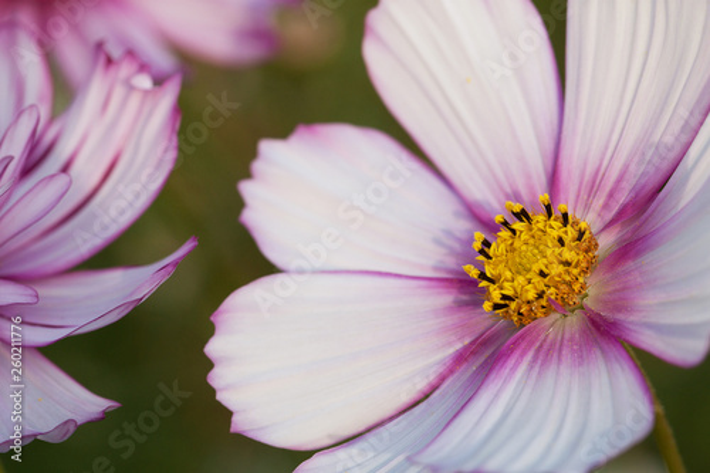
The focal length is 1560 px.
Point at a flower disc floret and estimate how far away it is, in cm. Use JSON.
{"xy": [534, 263], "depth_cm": 17.0}
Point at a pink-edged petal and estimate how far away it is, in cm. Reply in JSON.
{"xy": [337, 350], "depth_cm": 16.6}
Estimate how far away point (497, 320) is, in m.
0.172
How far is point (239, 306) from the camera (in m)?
0.167
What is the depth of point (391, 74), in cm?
17.9
